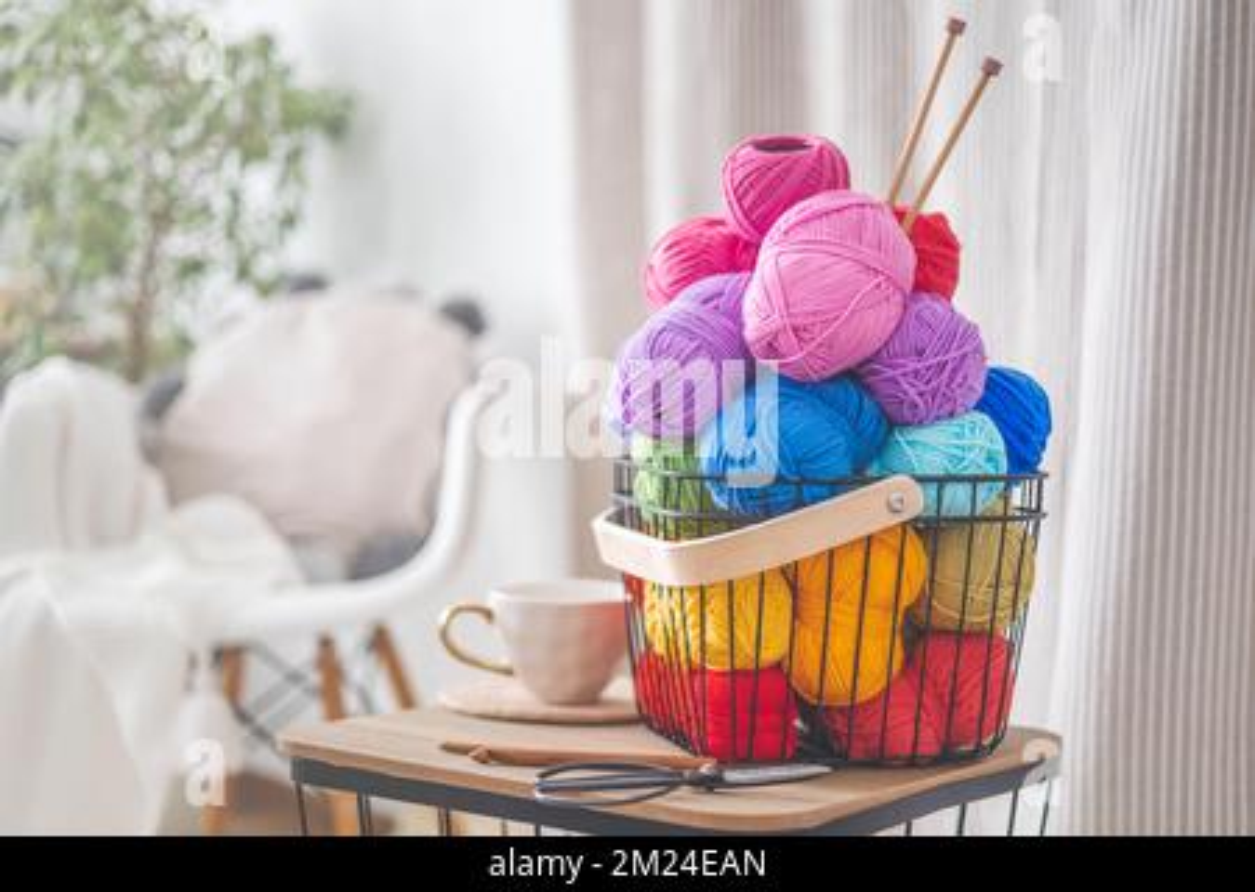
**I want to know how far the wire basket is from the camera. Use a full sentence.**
The depth of the wire basket is 1.40 m.

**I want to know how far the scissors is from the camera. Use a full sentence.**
In this image, the depth of the scissors is roughly 1.38 m.

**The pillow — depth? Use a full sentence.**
The distance between the lens and the pillow is 2.93 m.

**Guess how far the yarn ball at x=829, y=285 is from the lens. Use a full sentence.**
The depth of the yarn ball at x=829, y=285 is 1.38 m.

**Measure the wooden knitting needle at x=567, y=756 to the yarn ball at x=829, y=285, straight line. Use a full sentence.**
Going straight from the wooden knitting needle at x=567, y=756 to the yarn ball at x=829, y=285 covers 0.32 m.

